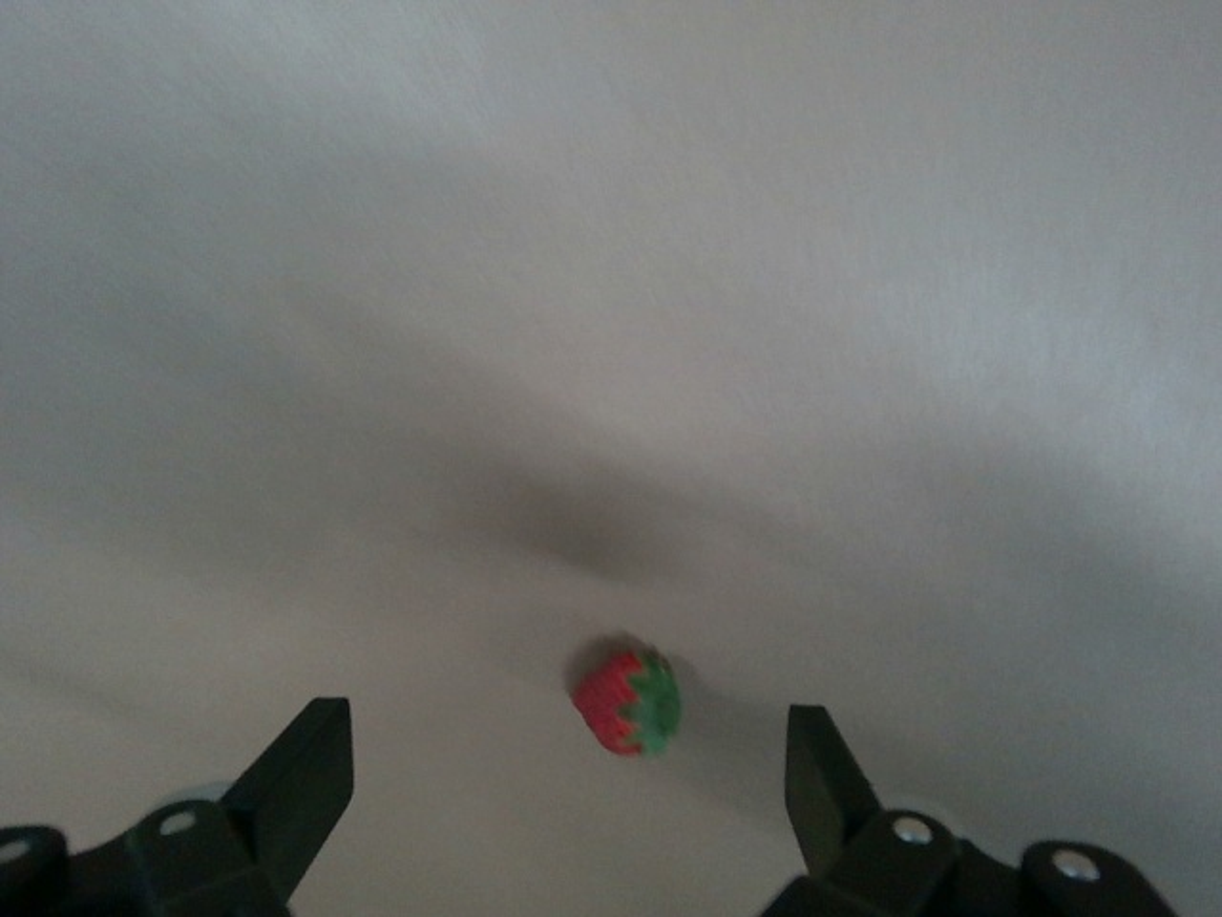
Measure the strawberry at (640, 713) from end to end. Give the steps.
Real span ≈ 3.2 cm
Edge pixels: (606, 663), (663, 747)
Span in pixels = sqrt((663 - 606)^2 + (747 - 663)^2) = 102 px
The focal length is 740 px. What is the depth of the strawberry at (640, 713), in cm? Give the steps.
Distance = focal length * real span / span in pixels = 740 * 3.2 / 102 = 23.2 cm
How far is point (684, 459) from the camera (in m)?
0.229
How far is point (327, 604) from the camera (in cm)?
24.7
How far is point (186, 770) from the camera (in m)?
0.266
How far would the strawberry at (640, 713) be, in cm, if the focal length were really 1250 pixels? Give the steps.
Distance = focal length * real span / span in pixels = 1250 * 3.2 / 102 = 39.2 cm
